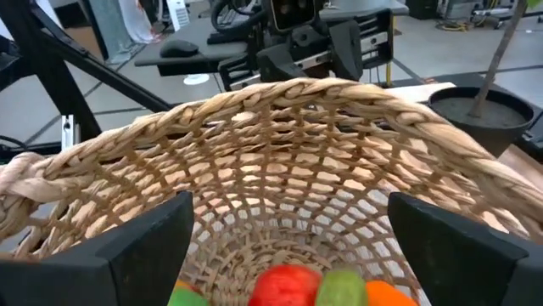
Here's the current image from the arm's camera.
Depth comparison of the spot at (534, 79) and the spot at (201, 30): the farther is the spot at (534, 79).
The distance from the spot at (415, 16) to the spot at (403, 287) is 5.32 meters.
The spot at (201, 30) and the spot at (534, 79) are 3.01 meters apart.
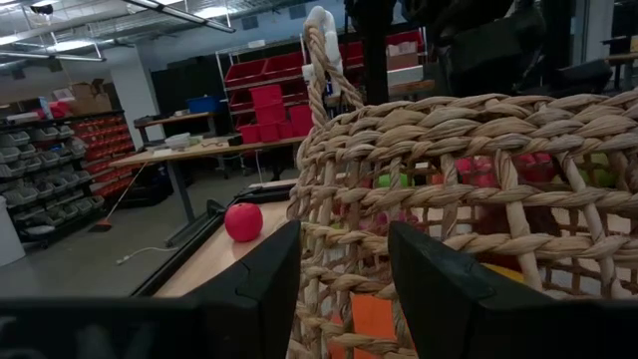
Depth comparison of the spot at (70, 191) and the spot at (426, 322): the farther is the spot at (70, 191).
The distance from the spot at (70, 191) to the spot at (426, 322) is 4.53 meters.
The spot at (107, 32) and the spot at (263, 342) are 5.90 meters apart.
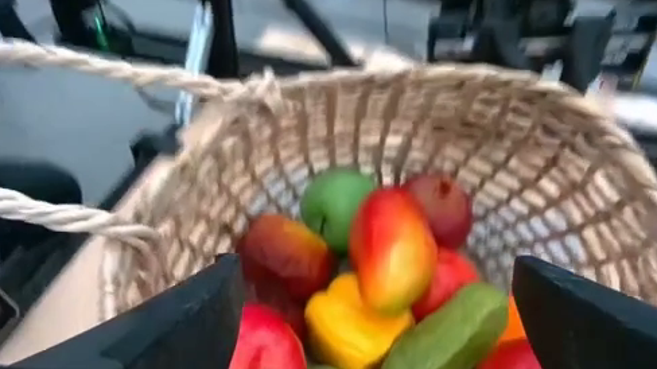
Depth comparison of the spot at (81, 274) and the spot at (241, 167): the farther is the spot at (81, 274).
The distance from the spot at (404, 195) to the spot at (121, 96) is 0.46 meters.
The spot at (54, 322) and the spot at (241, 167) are 0.21 meters apart.
